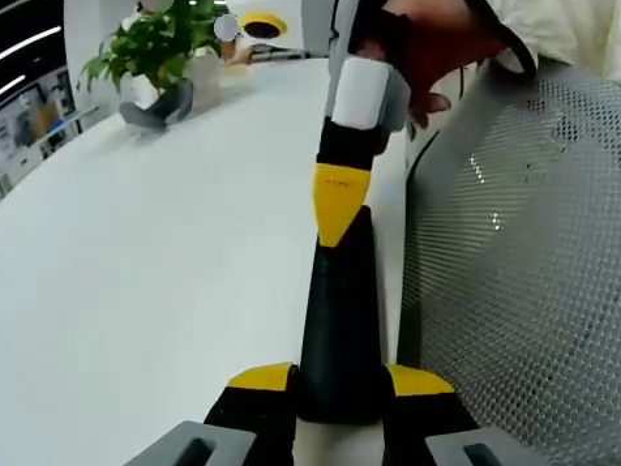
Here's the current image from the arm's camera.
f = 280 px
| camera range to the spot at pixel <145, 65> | 0.43 metres. |
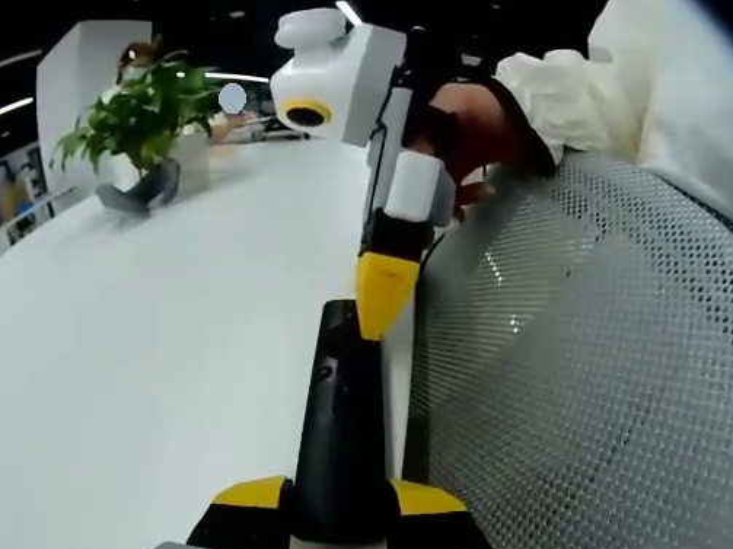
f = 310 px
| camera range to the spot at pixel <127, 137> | 0.41 metres. |
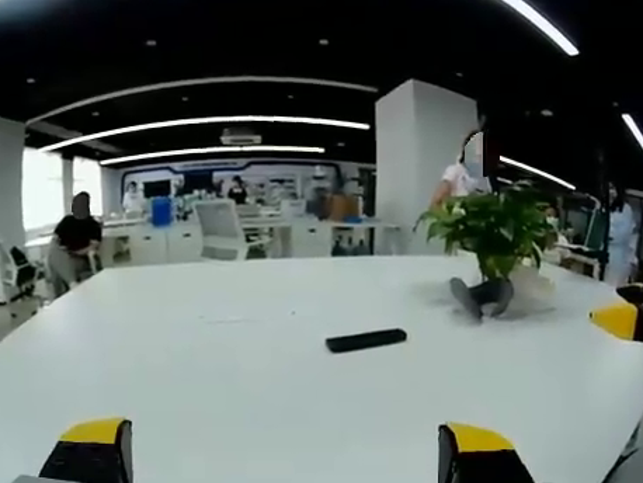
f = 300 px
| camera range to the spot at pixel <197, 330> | 0.51 metres. |
